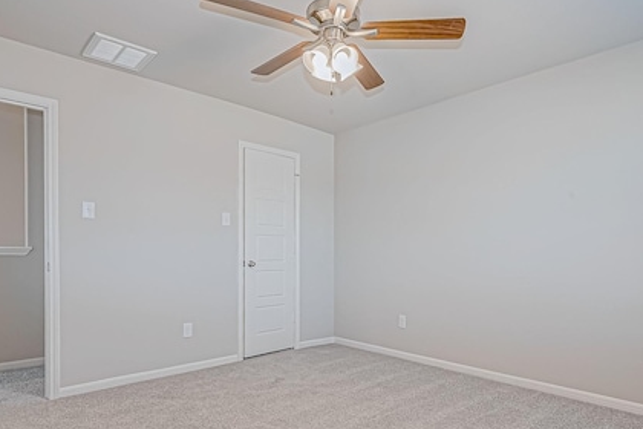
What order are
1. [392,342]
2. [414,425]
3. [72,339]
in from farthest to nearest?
[392,342], [72,339], [414,425]

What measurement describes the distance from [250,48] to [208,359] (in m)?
2.65

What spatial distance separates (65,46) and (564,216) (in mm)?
3735

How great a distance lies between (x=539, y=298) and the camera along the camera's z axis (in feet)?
11.2

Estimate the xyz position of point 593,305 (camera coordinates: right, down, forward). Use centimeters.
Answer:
(191, 64, 313)

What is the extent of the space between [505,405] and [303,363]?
1803 mm

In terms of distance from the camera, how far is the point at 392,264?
4557 millimetres

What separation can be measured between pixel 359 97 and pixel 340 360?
2439mm

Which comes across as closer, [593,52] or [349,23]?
[349,23]

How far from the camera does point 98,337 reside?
3.46 meters

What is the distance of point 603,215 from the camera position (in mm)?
3102

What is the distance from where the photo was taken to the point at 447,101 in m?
4.11

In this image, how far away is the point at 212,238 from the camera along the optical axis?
4.17 metres

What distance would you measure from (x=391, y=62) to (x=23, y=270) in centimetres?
374

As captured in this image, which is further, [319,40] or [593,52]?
[593,52]

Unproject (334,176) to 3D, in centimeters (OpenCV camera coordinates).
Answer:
(15, -43, 527)

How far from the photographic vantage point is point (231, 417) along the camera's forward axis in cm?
286

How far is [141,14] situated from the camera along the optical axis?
2735mm

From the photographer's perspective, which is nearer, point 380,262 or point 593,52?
point 593,52

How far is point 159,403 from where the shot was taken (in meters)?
3.12

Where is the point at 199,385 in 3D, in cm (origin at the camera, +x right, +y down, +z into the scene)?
(-94, 132, 352)

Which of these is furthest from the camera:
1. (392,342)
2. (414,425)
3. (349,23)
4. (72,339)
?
(392,342)

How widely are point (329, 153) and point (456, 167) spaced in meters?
1.67
